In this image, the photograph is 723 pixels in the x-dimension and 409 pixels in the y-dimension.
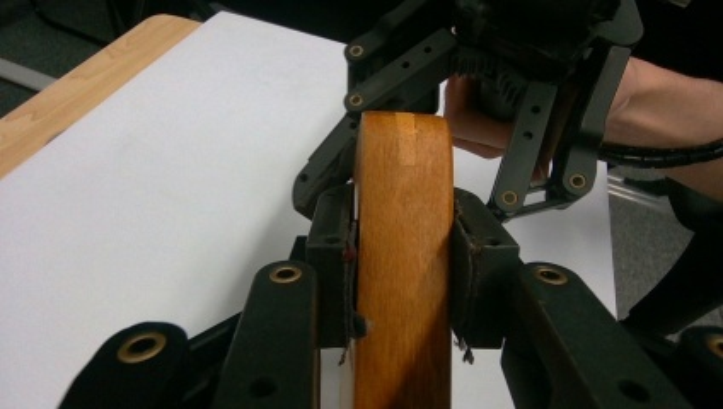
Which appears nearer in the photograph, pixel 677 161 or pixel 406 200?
pixel 406 200

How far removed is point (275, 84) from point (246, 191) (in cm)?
15.3

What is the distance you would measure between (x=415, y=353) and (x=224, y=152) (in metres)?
0.307

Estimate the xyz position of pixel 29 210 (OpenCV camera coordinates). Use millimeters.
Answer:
(-262, 4, 289)

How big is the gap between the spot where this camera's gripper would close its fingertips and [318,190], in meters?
0.042

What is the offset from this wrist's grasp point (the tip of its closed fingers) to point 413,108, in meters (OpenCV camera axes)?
(0.015, -0.053, 0.062)

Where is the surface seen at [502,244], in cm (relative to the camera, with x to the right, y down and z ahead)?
(2.9, 0.8, 7.7)

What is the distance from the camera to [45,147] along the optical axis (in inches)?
12.95

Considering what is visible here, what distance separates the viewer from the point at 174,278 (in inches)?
10.50

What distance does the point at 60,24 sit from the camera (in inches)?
57.76

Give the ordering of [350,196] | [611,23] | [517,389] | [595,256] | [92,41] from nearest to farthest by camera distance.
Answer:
[517,389] → [350,196] → [611,23] → [595,256] → [92,41]

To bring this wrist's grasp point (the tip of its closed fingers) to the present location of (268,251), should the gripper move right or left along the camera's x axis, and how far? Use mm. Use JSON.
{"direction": "left", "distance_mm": 82}

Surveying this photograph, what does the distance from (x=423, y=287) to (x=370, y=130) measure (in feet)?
0.129

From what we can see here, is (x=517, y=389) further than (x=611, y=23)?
No

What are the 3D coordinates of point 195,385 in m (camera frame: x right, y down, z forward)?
(-0.028, 0.030, 0.061)

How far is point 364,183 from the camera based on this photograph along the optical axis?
0.290 feet

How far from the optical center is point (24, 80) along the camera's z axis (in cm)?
127.0

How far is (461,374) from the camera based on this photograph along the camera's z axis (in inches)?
9.70

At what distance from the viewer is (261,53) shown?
0.444 metres

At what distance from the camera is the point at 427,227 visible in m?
0.087

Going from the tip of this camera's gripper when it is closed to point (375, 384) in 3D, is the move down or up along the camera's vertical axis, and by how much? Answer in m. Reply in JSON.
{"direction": "down", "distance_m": 0.032}

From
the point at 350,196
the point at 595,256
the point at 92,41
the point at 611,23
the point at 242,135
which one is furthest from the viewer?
the point at 92,41

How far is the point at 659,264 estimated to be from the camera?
105.7 centimetres

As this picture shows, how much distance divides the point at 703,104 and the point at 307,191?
0.243 meters

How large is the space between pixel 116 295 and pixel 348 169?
8.34 inches

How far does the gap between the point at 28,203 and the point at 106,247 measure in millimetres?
83
